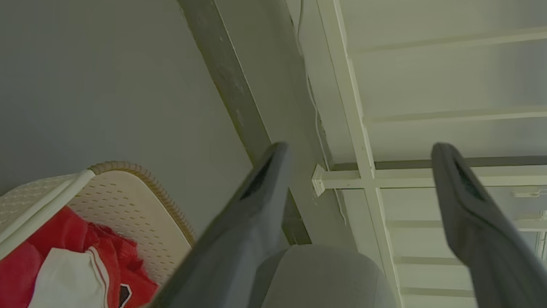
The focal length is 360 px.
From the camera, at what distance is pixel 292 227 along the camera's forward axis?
0.977m

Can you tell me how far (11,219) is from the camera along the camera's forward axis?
32.9cm

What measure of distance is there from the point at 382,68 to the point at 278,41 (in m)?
0.323

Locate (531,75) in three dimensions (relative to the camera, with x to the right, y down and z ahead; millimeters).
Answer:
(698, -213, 842)

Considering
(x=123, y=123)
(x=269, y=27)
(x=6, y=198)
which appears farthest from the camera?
(x=269, y=27)

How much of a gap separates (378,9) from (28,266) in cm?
87.5

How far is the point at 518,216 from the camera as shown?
92.8 centimetres

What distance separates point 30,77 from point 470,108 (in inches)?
38.98

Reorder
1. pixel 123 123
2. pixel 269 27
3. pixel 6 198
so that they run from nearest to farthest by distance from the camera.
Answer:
1. pixel 6 198
2. pixel 123 123
3. pixel 269 27

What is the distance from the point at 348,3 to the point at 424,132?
423mm

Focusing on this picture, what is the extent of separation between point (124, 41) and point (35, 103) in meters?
0.168

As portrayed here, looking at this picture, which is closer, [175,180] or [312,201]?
[175,180]

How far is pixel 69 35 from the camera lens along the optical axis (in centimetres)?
50.8

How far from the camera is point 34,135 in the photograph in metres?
0.469

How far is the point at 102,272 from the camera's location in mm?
462

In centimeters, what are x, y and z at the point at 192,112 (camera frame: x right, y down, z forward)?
(-15.0, -7.9, 70.8)

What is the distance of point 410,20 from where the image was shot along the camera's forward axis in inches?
34.92

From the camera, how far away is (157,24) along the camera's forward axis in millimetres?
641

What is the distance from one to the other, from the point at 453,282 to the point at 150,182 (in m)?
1.149

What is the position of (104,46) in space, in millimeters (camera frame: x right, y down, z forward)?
(-239, -156, 552)

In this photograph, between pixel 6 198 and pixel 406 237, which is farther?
pixel 406 237

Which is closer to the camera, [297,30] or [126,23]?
[126,23]

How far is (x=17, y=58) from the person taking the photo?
0.452 metres
